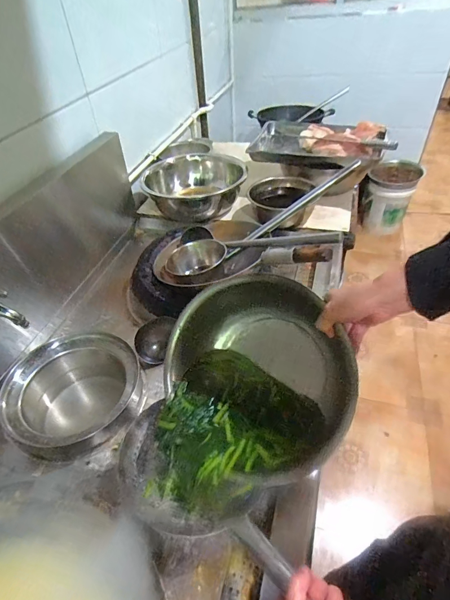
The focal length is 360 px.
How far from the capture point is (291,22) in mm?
2160

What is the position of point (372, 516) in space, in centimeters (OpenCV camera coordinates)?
(54.8, 81.2, 129.1)

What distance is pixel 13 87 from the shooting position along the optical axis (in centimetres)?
106.3

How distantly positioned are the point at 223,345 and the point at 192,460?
0.758 ft

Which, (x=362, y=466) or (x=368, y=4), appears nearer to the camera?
(x=362, y=466)

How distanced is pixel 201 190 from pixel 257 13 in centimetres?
137.5

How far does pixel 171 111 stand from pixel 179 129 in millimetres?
143

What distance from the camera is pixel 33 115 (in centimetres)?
112.8

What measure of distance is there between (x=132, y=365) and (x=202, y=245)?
0.405m

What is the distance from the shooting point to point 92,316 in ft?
3.491

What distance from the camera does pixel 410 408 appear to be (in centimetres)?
153.7

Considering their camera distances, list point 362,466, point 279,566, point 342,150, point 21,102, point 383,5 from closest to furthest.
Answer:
1. point 279,566
2. point 21,102
3. point 342,150
4. point 362,466
5. point 383,5

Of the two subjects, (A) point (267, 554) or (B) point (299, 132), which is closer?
(A) point (267, 554)

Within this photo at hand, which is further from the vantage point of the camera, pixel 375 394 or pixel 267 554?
pixel 375 394

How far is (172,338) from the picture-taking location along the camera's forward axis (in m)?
0.701

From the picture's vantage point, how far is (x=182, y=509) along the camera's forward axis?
59.7cm

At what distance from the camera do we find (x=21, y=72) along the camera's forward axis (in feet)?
3.430

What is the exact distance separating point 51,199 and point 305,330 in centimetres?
105.1

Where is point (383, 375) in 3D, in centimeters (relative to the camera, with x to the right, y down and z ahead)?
(71.6, 35.1, 162.4)

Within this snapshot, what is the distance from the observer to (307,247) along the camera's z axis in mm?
820

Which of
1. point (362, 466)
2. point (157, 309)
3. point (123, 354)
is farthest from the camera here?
point (362, 466)

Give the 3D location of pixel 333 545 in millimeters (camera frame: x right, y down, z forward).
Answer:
(391, 888, 1238)

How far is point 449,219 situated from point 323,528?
6.965 feet
